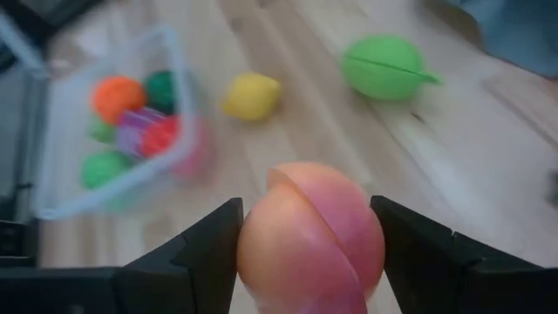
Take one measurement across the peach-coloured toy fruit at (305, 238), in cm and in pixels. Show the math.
Physical span ≈ 4.3 cm
Edges: (239, 238), (383, 238)
Span in the image = 383 − 239 = 144 px
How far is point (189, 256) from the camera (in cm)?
6.2
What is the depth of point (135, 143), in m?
0.28
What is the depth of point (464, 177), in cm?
20.2
